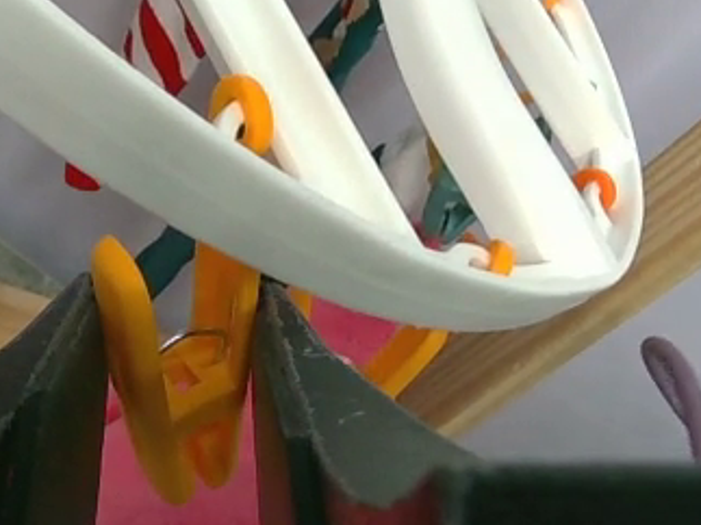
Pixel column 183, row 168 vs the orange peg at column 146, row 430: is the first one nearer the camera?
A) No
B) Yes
B) Yes

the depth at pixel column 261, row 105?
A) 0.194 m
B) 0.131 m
B) 0.131 m

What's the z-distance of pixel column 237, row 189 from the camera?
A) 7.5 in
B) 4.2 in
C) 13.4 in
B) 4.2 in

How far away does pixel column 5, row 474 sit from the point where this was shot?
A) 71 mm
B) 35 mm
A) 71 mm

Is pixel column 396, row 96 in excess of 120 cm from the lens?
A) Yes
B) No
B) No

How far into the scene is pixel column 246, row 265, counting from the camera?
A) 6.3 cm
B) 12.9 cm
B) 12.9 cm

